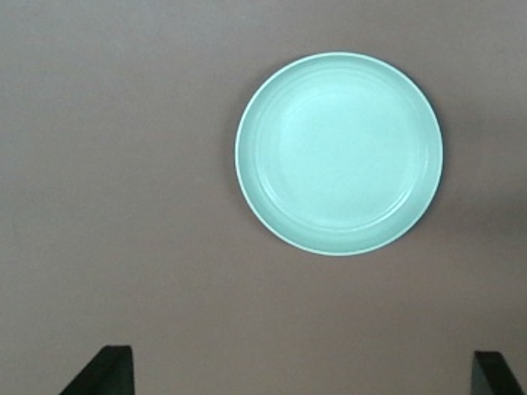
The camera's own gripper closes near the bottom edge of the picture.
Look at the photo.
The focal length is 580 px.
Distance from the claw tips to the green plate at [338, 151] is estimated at 414 mm.
